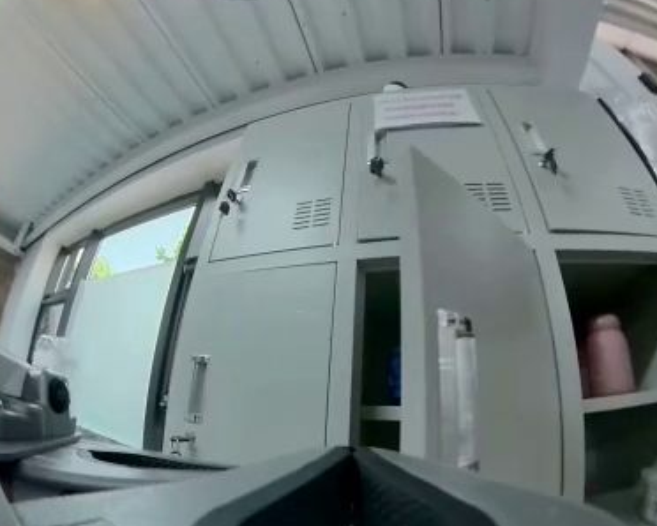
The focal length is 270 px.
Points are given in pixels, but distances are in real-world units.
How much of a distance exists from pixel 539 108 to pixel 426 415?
673mm

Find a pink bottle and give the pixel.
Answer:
(604, 355)

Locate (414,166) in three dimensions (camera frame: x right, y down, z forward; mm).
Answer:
(66, -78, 204)

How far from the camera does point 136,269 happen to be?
199.5 centimetres

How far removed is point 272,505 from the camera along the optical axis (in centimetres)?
5.2

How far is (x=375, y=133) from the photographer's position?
0.526 metres

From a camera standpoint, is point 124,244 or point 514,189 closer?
point 514,189

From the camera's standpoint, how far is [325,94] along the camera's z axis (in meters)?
1.474

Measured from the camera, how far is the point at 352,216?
17.44 inches

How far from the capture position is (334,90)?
4.759ft

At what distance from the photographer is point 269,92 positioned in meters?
1.609

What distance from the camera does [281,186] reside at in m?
0.540

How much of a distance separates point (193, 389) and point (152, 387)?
1237 millimetres

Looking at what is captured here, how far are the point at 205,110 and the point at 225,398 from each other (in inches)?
81.49

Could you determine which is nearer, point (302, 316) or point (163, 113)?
point (302, 316)

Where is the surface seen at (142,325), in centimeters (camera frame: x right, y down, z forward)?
(-131.8, 39.2, 166.0)

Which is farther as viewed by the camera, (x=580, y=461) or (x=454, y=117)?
(x=454, y=117)

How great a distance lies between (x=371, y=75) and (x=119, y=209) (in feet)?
8.150
